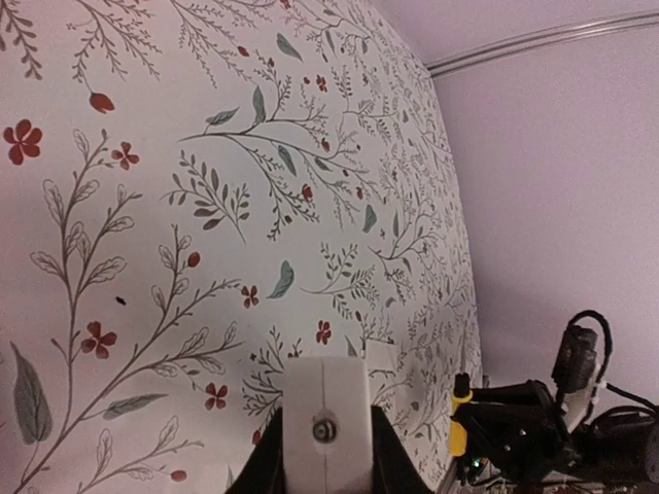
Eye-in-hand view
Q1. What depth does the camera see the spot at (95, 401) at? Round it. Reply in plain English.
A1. Looking through the camera, the spot at (95, 401) is about 10 cm away.

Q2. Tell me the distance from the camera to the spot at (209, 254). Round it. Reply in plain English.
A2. Looking through the camera, the spot at (209, 254) is about 16 cm away.

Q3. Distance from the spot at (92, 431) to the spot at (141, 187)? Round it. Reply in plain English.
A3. The straight-line distance between the spot at (141, 187) and the spot at (92, 431) is 10 cm.

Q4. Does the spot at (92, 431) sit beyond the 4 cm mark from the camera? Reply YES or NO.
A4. YES

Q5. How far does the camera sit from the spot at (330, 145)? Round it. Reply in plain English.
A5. The spot at (330, 145) is at a depth of 27 cm.

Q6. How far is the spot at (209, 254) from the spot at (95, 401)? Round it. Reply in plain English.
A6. Going straight from the spot at (209, 254) to the spot at (95, 401) covers 8 cm.

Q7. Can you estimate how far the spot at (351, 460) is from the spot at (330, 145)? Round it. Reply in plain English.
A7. The distance from the spot at (330, 145) to the spot at (351, 460) is 24 cm.

